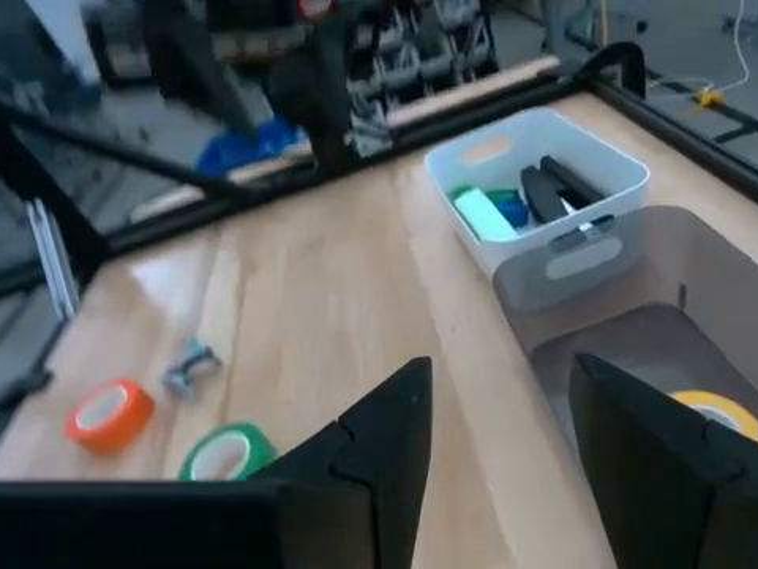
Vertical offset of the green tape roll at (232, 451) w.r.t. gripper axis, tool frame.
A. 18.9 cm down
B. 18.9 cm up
A.
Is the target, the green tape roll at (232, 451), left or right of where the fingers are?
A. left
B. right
A.
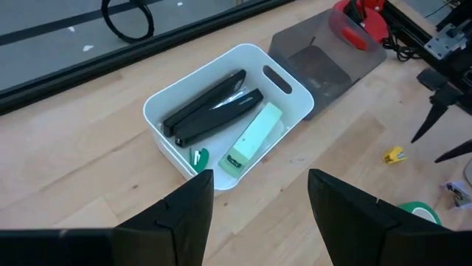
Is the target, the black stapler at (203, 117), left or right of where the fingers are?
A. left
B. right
A.
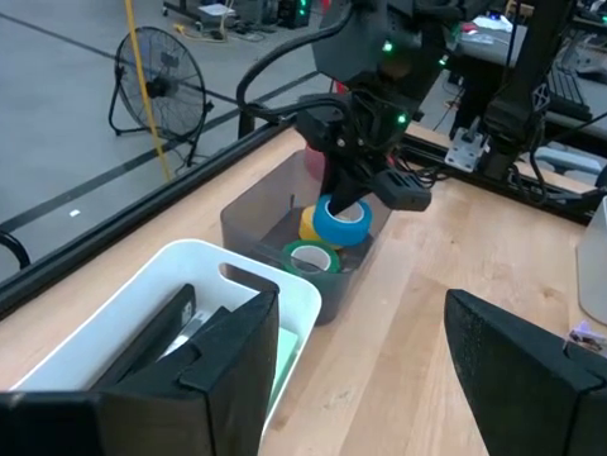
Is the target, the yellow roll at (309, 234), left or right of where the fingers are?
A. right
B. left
B.
